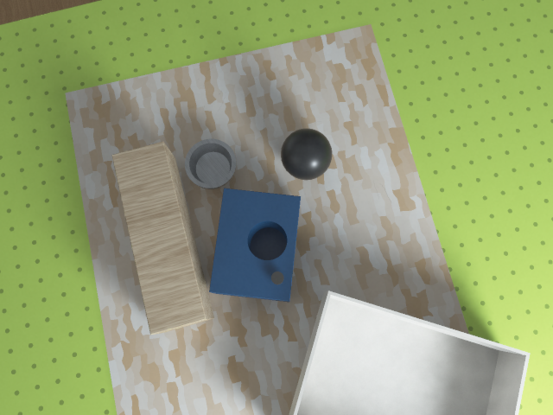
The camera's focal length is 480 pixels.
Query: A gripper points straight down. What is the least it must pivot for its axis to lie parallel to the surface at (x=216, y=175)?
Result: 90 deg
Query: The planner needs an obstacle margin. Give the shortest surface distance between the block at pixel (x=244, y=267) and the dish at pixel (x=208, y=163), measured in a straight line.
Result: 1.0 cm
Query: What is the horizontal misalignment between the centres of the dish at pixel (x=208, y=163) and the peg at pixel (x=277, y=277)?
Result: 14.8 cm
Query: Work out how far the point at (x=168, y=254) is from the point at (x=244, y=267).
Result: 7.7 cm
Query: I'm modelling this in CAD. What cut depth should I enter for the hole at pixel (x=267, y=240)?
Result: 4.0 cm
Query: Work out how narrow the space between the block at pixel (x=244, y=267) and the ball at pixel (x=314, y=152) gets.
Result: 2.3 cm
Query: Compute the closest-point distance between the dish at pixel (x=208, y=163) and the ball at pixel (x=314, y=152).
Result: 5.0 cm
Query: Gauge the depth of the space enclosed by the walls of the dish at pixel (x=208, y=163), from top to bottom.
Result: 1.9 cm
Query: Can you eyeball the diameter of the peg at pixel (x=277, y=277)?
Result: 1.3 cm
